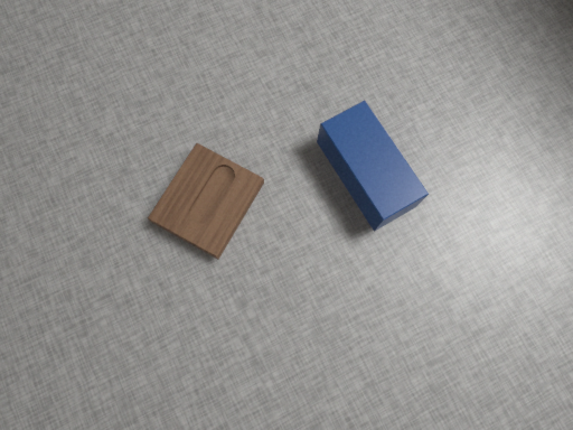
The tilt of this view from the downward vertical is 15 degrees.
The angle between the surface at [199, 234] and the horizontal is 0 degrees.
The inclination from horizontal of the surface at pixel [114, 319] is 0 degrees.
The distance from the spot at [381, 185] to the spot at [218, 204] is 13 cm.
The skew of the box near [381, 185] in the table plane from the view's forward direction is 35 degrees.
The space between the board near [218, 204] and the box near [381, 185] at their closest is 6 cm.
